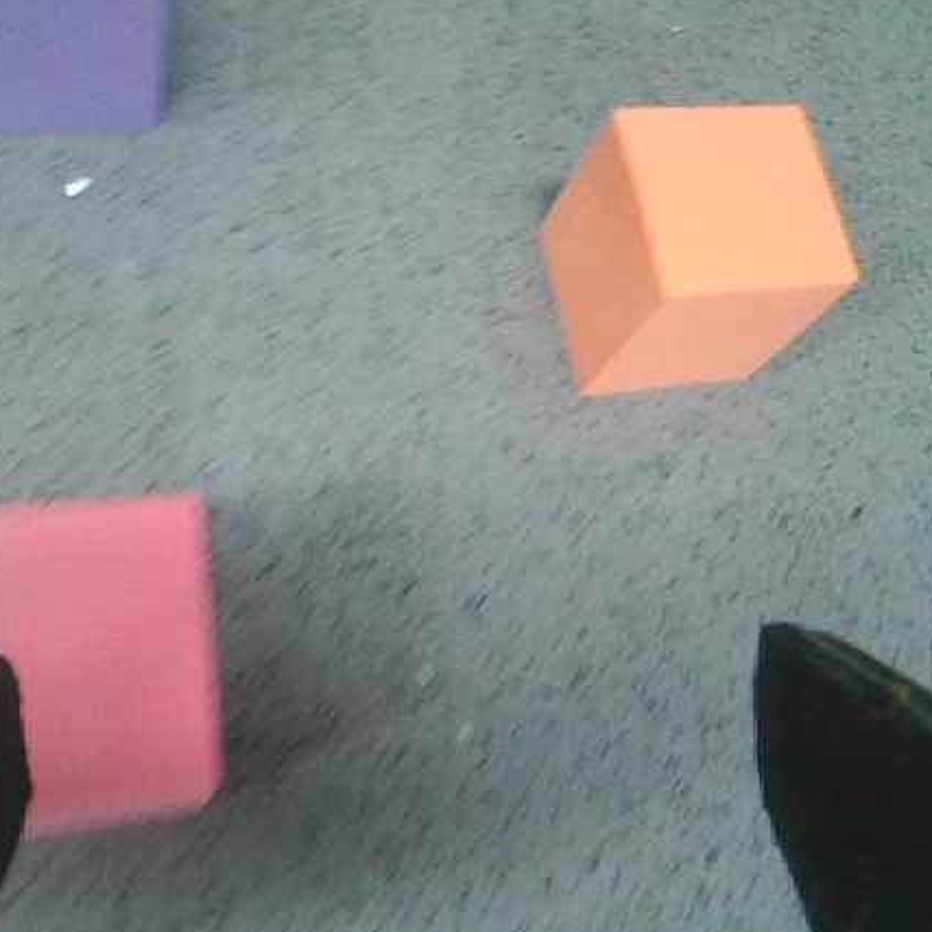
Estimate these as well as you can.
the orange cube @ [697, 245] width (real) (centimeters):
8.4
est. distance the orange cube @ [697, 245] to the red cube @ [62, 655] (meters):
0.187
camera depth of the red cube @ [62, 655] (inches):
8.4
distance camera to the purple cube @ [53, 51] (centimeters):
29.3
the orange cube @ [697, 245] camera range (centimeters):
28.2
